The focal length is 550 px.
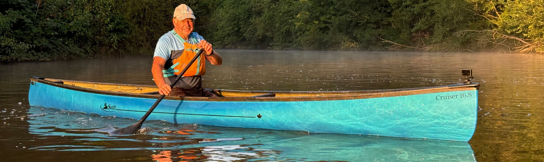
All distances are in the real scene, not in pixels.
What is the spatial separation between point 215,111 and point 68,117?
8.83 ft

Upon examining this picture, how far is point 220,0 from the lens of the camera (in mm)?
48406

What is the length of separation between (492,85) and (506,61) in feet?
42.3

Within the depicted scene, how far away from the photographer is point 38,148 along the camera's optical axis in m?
6.03

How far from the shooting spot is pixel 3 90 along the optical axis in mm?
12312

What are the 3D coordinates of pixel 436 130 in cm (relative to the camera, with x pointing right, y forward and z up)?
(189, 634, -57)

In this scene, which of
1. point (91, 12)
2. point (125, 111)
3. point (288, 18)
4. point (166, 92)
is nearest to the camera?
point (166, 92)

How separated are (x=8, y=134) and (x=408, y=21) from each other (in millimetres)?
45629

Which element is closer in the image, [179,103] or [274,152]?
[274,152]

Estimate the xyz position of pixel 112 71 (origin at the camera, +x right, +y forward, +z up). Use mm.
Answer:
(-5620, 19375, 328)

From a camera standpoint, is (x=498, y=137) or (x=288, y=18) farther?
(x=288, y=18)

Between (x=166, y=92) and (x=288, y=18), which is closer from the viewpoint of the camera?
(x=166, y=92)

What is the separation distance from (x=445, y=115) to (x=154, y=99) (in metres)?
3.97

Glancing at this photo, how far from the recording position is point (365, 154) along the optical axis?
5.77 m

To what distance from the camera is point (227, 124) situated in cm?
749

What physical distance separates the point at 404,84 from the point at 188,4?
846 inches

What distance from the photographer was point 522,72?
57.0 feet

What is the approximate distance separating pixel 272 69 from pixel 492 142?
47.8 feet

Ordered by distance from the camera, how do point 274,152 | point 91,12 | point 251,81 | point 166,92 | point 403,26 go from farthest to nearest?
1. point 403,26
2. point 91,12
3. point 251,81
4. point 166,92
5. point 274,152

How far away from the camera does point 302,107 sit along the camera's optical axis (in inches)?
269

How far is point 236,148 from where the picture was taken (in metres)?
6.08

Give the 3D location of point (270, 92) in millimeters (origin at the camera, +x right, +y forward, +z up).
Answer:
(-22, 8203, -178)

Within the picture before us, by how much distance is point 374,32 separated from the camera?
52.3 m
